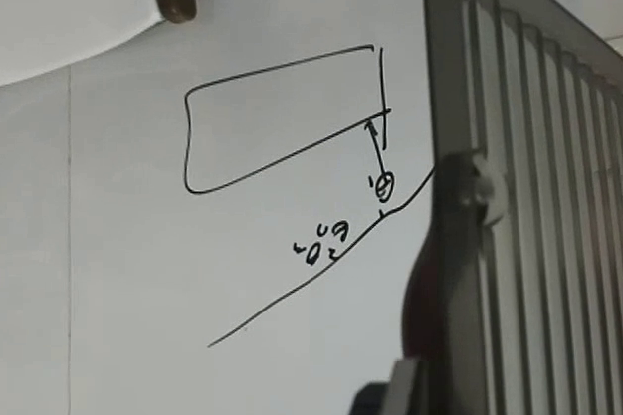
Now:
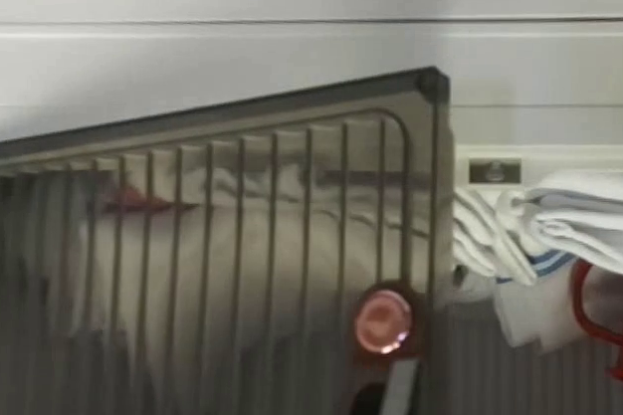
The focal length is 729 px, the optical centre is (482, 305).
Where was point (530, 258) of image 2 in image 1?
out of view
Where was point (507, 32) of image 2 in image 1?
out of view
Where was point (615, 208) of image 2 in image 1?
out of view
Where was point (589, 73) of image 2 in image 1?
out of view
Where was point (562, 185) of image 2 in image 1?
out of view
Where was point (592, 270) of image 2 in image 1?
out of view
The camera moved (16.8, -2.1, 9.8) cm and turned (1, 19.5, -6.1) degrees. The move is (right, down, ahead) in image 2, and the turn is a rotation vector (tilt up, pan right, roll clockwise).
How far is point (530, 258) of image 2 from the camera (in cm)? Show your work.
Match in image 1: out of view, so can't triangulate
Depth ≈ 31.3 cm
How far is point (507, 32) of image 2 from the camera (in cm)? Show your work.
Match in image 1: out of view, so can't triangulate
Depth ≈ 24.7 cm
